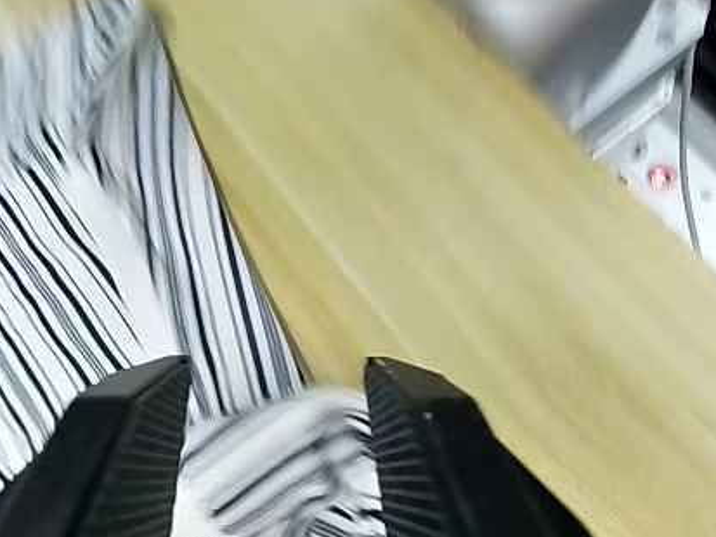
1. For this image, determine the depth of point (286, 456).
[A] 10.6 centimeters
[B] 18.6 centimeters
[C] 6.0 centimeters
[B]
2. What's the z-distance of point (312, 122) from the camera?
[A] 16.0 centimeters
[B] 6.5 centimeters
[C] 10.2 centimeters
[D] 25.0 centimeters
[D]
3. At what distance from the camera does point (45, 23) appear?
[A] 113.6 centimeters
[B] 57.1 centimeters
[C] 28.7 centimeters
[C]
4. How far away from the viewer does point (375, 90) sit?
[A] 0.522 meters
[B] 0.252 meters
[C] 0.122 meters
[B]
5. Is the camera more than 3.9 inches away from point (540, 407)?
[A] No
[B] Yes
[B]
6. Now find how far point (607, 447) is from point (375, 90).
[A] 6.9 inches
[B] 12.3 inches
[A]
